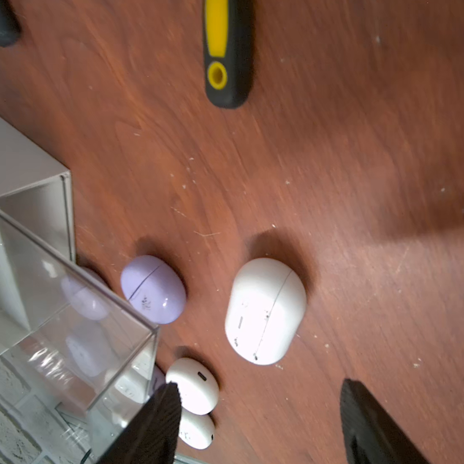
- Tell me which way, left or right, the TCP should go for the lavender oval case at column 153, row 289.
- The lavender oval case at column 153, row 289? left.
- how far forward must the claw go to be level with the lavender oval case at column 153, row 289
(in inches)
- Around 3.4 in to go.
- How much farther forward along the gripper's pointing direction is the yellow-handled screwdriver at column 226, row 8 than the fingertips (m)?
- Estimated 0.051 m.
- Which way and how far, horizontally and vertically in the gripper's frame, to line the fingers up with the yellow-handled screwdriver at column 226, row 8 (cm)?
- Go 1.2 cm left and 10.9 cm up.
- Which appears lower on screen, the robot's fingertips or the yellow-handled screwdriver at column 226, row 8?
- The robot's fingertips are lower in the photo.
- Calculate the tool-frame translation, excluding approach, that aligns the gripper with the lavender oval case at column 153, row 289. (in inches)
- The gripper should go 2.8 in left and 0.8 in down.
